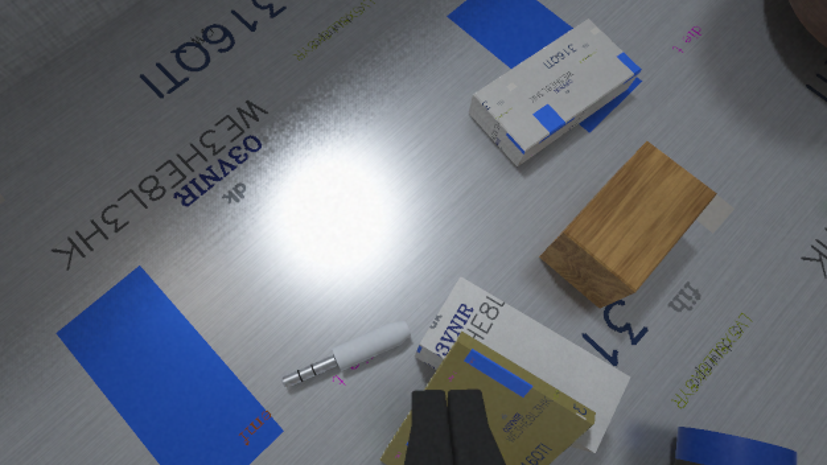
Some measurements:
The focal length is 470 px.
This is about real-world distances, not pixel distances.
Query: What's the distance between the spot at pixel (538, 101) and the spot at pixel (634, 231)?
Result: Approx. 3.9 inches.
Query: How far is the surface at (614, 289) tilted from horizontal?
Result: Approx. 90°.
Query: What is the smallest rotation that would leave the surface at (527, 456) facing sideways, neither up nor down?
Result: Approx. 40°.
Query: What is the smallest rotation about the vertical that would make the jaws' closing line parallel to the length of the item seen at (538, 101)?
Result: Approx. 36°.
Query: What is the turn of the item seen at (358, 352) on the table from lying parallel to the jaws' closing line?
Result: Approx. 23°.
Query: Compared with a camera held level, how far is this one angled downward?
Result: Approx. 70°.
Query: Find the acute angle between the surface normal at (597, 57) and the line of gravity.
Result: Approx. 0°.
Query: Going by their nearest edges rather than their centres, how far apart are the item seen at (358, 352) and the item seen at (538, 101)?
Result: Approx. 4.7 inches.
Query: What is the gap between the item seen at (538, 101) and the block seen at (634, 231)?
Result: Approx. 1.6 inches.
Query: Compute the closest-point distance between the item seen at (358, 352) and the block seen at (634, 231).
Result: Approx. 3.4 inches.
